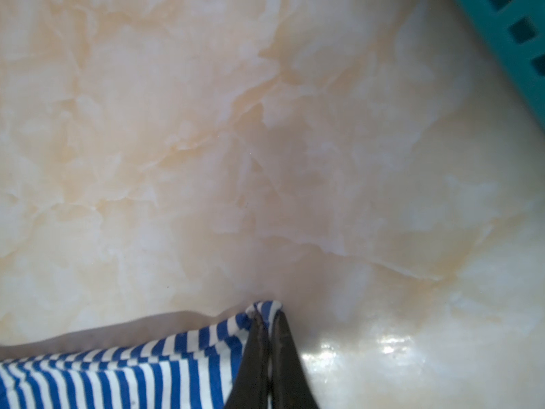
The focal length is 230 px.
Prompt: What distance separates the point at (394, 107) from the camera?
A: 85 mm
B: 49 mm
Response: A: 85 mm

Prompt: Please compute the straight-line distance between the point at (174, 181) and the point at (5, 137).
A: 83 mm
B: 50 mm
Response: A: 83 mm

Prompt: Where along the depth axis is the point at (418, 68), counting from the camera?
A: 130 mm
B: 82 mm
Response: B: 82 mm

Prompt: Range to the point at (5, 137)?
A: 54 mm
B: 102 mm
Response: B: 102 mm

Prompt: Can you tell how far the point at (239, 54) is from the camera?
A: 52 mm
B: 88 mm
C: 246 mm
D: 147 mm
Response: B: 88 mm

